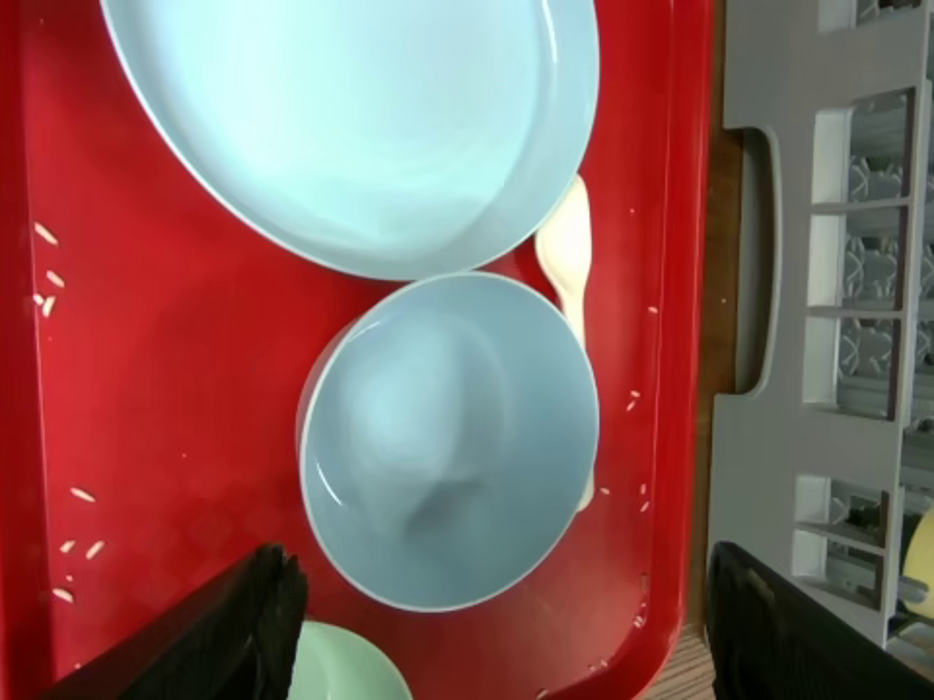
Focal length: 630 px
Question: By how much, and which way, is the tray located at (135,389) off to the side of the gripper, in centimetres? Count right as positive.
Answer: -11.9

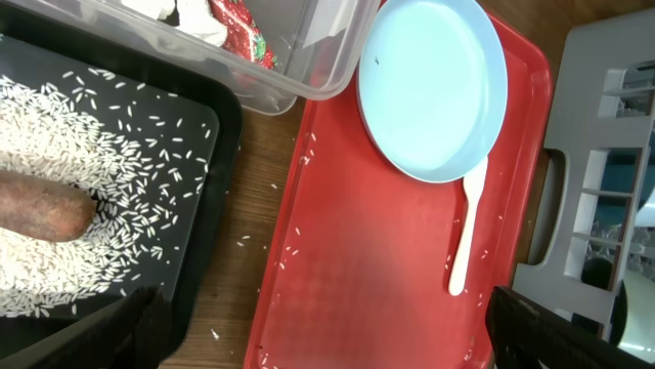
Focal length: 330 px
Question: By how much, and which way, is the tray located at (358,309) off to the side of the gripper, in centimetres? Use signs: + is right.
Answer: +3.0

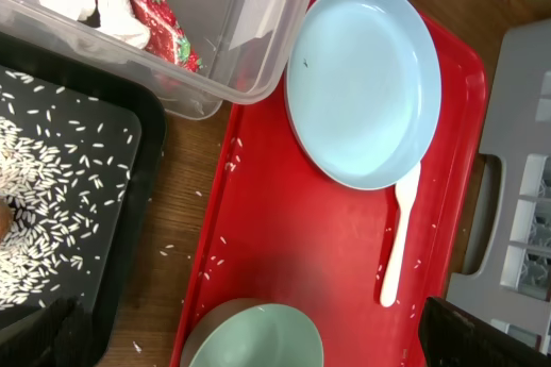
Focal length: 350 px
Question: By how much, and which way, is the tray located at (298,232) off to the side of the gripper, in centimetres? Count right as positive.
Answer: +4.0

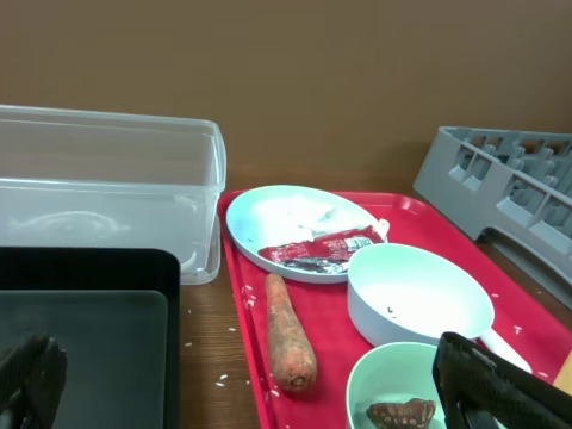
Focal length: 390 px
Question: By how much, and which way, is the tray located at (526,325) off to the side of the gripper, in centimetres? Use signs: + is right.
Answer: +26.5

